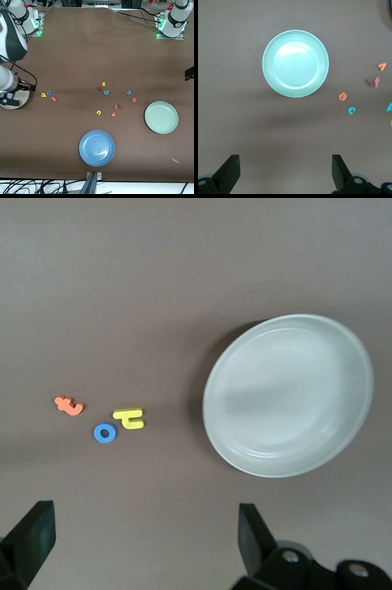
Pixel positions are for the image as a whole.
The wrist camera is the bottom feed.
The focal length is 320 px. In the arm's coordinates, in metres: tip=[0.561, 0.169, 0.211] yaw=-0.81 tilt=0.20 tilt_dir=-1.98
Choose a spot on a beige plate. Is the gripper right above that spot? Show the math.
Beige plate: pixel (287, 394)
Going straight down, the gripper lands at: (144, 392)
Gap right in the image ≈ 0.173 m
Gap up in the image ≈ -0.007 m
Image right, in the arm's axes = (cos(yaw), sin(yaw)) = (cos(-0.81), sin(-0.81)) = (0.689, -0.724)
Image up, in the arm's axes = (-sin(yaw), cos(yaw)) = (0.724, 0.689)
Move = gap right × image right + gap up × image up = 0.173 × (0.689, -0.724) + (-0.007) × (0.724, 0.689) = (0.114, -0.130) m
Goal = tip + move = (0.561, 0.169) + (0.114, -0.130) = (0.675, 0.039) m
Length of the move = √(0.114² + (-0.130)²) = 0.173 m
Lined up (within 0.02 m)? 0.173 ≥ 0.02, so no
